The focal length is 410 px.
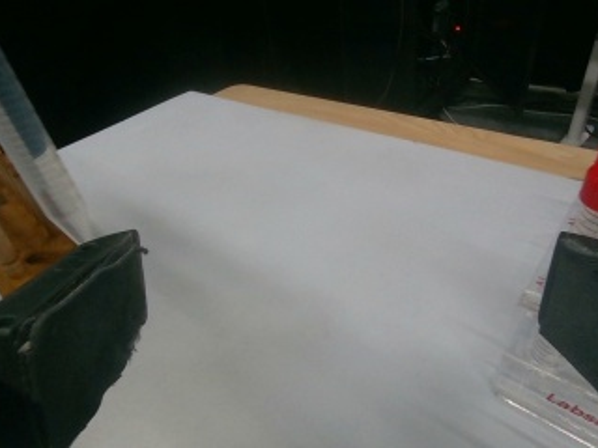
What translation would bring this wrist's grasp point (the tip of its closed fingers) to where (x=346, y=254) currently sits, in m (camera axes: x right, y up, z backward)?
(0.026, -0.016, -0.189)

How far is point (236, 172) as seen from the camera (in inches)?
16.64

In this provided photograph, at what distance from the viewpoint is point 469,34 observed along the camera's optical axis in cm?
186.6

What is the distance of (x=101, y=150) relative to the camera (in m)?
0.514

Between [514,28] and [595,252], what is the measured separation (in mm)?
1742

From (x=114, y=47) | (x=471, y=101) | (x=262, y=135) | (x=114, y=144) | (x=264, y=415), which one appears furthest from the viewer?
(x=471, y=101)

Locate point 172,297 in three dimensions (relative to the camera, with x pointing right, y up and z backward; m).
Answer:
(-0.090, -0.053, -0.291)

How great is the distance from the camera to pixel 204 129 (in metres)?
0.522

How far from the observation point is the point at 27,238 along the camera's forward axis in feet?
1.136

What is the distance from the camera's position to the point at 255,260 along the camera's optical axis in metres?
0.310

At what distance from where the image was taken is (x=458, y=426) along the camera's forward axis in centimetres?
19.5

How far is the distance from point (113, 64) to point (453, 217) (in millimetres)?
1075

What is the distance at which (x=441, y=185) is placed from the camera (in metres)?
0.356

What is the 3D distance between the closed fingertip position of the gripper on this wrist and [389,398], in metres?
0.136

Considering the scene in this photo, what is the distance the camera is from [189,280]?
0.302 metres

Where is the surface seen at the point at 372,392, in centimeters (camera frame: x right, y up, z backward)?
(3.9, -9.0, -21.5)

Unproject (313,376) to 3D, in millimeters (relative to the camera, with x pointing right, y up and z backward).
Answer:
(8, -85, -227)

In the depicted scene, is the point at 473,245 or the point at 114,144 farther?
the point at 114,144

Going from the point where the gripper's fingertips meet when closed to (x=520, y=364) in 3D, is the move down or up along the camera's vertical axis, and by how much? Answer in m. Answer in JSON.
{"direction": "down", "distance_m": 0.058}

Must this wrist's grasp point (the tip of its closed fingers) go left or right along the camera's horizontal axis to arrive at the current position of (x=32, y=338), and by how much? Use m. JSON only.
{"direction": "left", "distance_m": 0.045}

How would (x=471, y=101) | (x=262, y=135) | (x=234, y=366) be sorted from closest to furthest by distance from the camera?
1. (x=234, y=366)
2. (x=262, y=135)
3. (x=471, y=101)

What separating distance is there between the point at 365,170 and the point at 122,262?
0.335 metres

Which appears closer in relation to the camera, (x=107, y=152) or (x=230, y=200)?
(x=230, y=200)

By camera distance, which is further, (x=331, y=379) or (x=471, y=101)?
(x=471, y=101)

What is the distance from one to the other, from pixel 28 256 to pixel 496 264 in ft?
1.167

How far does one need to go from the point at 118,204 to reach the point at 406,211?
27.7 cm
